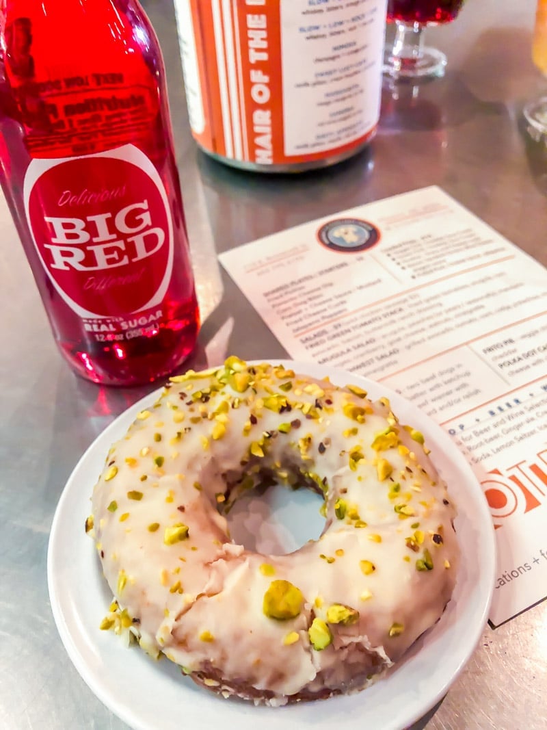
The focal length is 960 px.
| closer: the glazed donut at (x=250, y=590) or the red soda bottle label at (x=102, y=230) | the glazed donut |
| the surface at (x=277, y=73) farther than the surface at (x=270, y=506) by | 10.0 cm |
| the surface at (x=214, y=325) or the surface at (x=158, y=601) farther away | the surface at (x=214, y=325) |
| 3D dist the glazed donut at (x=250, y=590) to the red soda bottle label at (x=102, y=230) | 13.0 cm |
